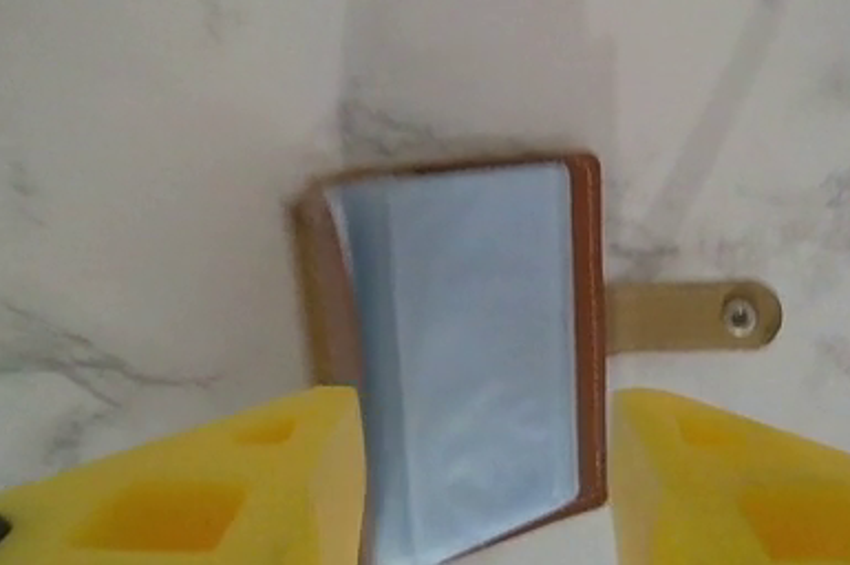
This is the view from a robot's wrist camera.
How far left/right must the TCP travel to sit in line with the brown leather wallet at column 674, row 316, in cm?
6 cm to the right
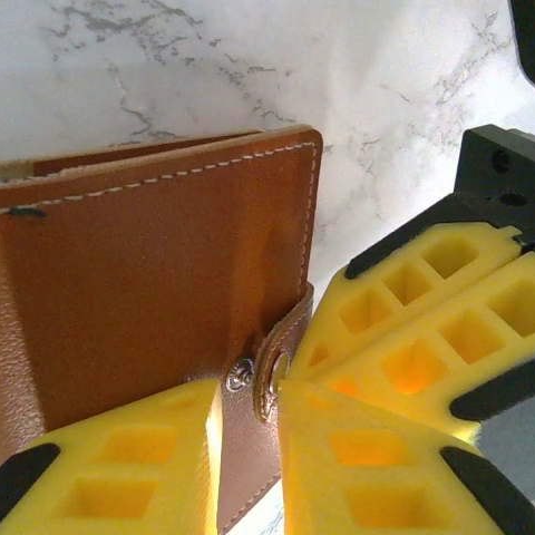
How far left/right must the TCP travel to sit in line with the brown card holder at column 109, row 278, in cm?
2 cm to the left
